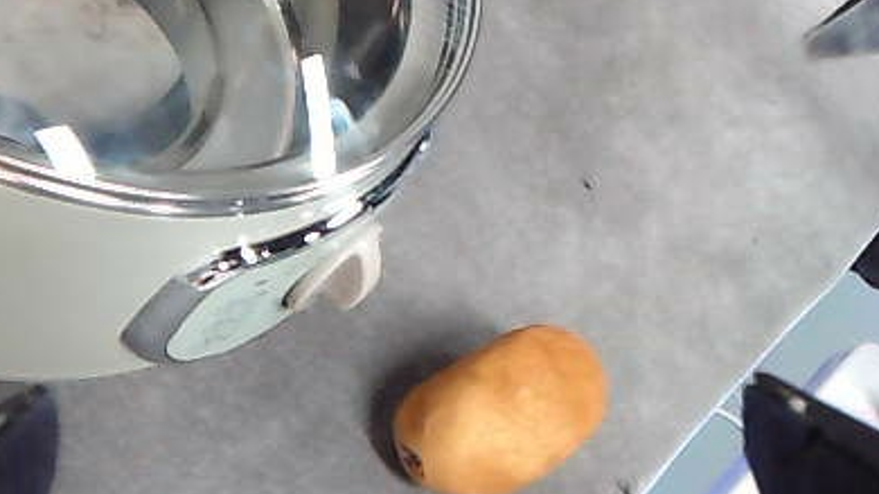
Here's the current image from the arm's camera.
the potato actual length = 93 millimeters
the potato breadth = 55 millimeters
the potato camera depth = 394 millimeters
